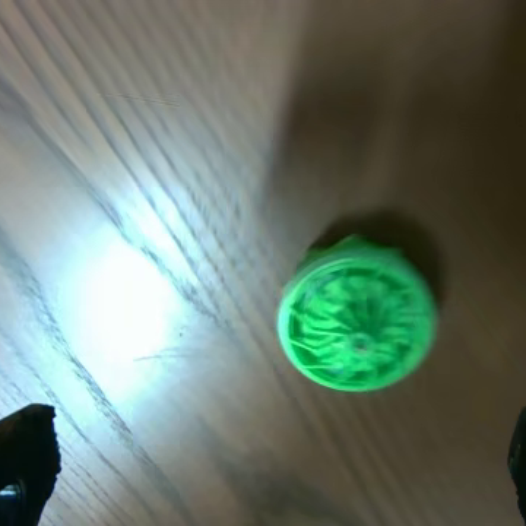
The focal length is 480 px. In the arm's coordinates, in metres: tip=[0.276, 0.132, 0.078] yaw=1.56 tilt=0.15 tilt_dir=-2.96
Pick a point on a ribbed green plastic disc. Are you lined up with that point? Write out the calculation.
Ribbed green plastic disc: pixel (355, 323)
Where the gripper would land: (280, 306)
Offset right in the image ~ 0.025 m
Offset up in the image ~ -0.005 m
Image right, in the arm's axes = (cos(yaw), sin(yaw)) = (cos(1.56), sin(1.56)) = (0.011, 1.000)
Image up, in the arm's axes = (-sin(yaw), cos(yaw)) = (-1.000, 0.011)
Move = offset right * image right + offset up * image up = 0.025 * (0.011, 1.000) + (-0.005) * (-1.000, 0.011) = (0.005, 0.025) m
Goal = tip + move = (0.276, 0.132) + (0.005, 0.025) = (0.281, 0.157) m
Distance to move = sqrt(0.005**2 + 0.025**2) = 0.025 m
Lined up (within 0.02 m)? 0.025 >= 0.02, so no
